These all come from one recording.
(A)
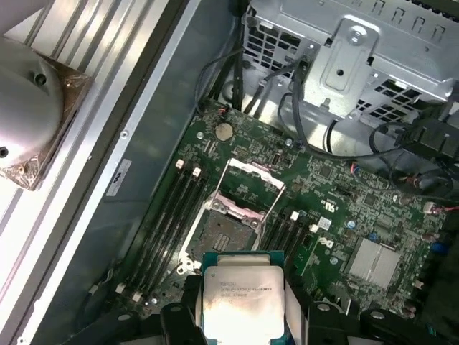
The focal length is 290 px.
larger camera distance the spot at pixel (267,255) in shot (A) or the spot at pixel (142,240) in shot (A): The spot at pixel (142,240) in shot (A).
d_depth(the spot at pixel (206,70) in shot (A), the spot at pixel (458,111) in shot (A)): 0.057 meters.
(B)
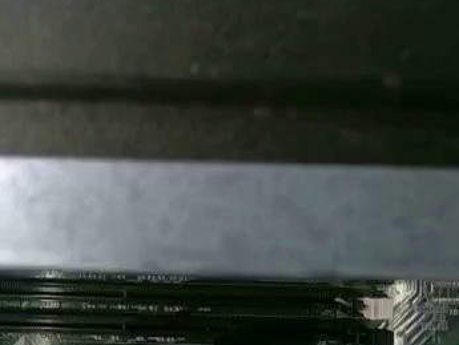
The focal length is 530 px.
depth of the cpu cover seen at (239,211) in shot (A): 0.309 meters.
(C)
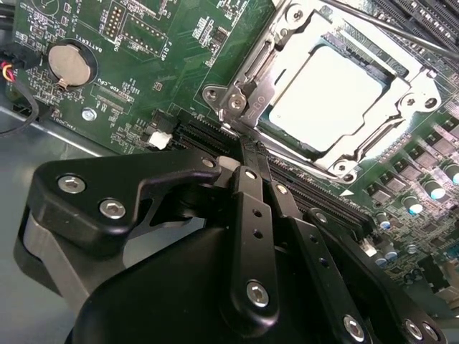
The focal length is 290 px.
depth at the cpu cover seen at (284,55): 0.126 meters.
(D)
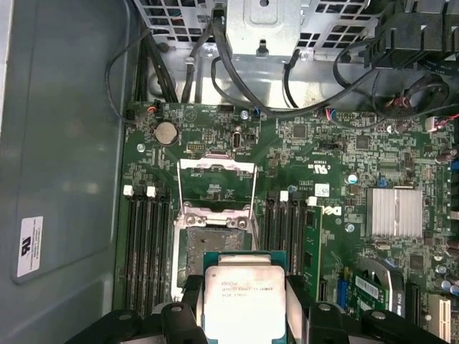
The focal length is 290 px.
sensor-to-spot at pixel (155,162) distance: 0.264 meters.
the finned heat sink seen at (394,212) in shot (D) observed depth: 0.245 meters.
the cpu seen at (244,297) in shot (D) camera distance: 0.150 meters.
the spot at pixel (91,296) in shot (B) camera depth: 0.174 meters.
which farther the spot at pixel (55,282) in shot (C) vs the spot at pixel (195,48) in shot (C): The spot at pixel (195,48) in shot (C).
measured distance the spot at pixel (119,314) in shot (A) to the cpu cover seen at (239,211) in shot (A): 0.212 meters.
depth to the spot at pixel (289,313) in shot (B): 0.177 meters.
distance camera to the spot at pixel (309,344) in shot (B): 0.178 meters.
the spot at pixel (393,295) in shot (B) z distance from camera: 0.166 meters.
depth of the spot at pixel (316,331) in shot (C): 0.066 meters.
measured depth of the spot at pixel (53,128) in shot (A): 0.338 meters.
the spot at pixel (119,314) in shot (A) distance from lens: 0.104 meters.
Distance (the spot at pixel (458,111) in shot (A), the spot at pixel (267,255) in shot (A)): 0.223 meters.
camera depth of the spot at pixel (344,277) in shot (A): 0.311 meters.
